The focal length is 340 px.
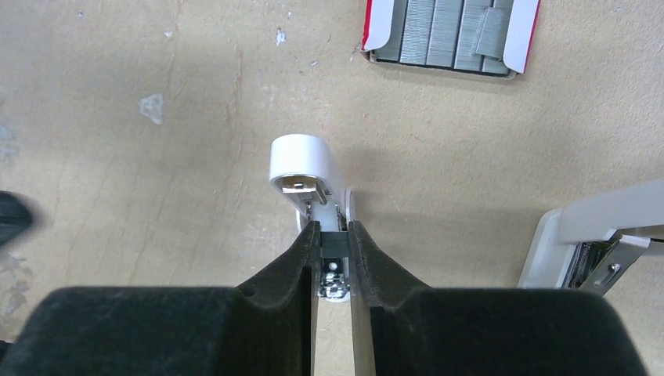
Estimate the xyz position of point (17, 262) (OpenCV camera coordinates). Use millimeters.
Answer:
(-218, 47, 228)

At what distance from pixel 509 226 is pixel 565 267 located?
0.034 metres

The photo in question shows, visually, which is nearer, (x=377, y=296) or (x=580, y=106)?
(x=377, y=296)

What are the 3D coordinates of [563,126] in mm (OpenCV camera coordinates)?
(113, -34, 169)

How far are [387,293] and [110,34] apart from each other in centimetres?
21.5

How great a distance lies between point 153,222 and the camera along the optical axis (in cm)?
20.9

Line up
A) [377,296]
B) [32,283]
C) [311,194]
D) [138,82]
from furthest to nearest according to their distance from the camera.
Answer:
[32,283], [138,82], [311,194], [377,296]

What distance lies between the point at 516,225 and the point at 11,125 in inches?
12.07

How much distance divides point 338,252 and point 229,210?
8.0 centimetres

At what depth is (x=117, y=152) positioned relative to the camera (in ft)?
0.669

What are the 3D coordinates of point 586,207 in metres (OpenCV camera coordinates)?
(0.104, 0.006, 0.141)

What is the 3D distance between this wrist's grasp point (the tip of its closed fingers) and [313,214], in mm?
23

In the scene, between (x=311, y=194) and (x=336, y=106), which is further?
(x=336, y=106)

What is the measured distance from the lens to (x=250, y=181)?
0.642ft

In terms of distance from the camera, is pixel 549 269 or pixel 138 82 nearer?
pixel 549 269

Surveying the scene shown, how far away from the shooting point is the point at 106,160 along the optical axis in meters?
0.206

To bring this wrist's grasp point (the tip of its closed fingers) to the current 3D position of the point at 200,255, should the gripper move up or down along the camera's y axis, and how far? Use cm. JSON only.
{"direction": "down", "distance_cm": 2.3}

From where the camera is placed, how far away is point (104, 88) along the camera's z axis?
198 mm

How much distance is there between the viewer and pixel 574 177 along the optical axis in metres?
0.172

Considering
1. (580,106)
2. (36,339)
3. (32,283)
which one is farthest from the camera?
(32,283)

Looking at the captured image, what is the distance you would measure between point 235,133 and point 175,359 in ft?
0.572

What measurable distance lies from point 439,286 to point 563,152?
95mm

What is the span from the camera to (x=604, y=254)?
0.450 feet

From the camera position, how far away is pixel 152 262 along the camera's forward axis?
0.702 ft

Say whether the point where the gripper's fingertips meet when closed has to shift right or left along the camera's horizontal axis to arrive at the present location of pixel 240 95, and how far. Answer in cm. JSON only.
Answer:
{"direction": "left", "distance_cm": 5.2}

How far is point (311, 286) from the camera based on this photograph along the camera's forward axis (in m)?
0.088

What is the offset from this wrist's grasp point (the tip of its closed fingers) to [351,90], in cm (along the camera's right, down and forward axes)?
(0.9, -7.0, 3.0)
